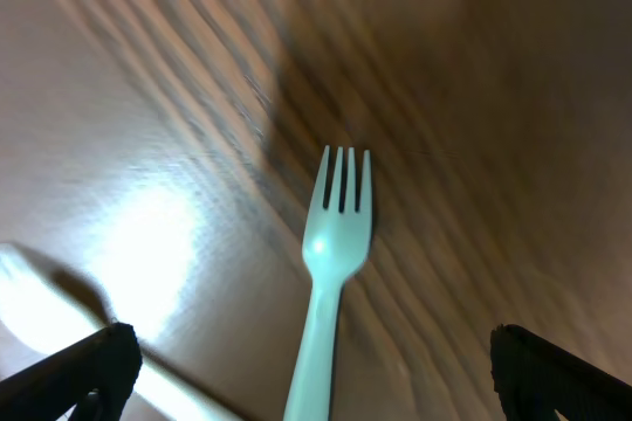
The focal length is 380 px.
**Where is the fork at (337, 229) left-right relative to the gripper fingers, and how far in centimetres?**
Right: 1.1cm

**Camera-to-fork at (337, 229) range in centimetres?**
14.9cm

